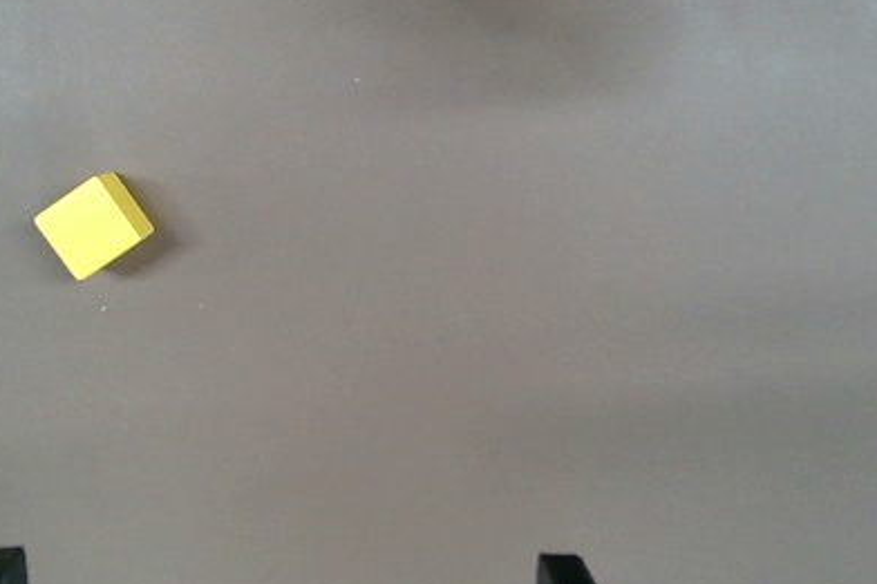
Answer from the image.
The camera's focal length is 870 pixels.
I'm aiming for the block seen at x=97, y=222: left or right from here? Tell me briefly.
Relative to the end effector, the block seen at x=97, y=222 falls on the left.
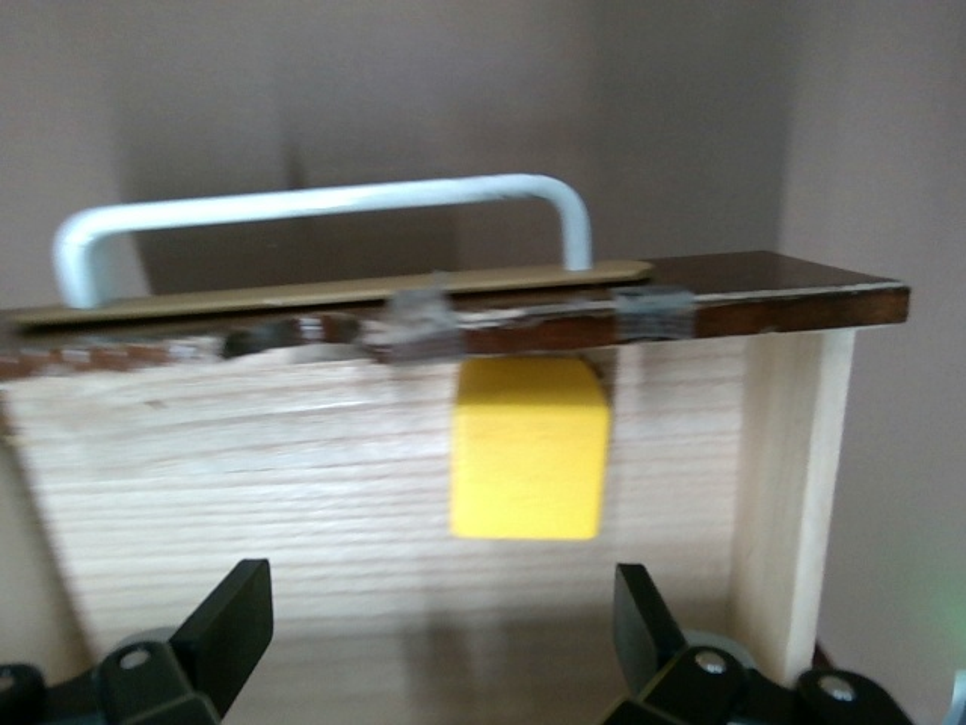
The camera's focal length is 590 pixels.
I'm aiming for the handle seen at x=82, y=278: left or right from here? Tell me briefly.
Relative to the end effector, the handle seen at x=82, y=278 falls on the left.
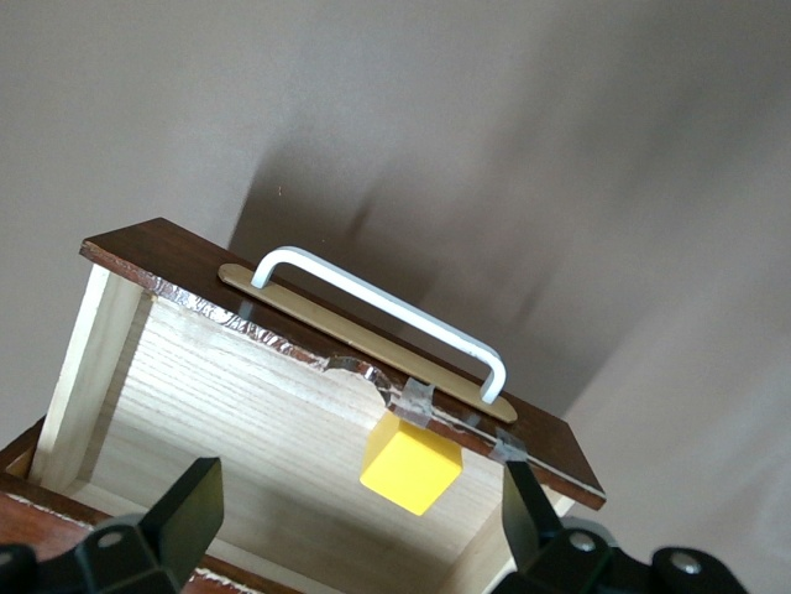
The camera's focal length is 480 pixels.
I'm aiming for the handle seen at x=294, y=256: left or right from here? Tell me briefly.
Relative to the end effector, the handle seen at x=294, y=256 falls on the left.
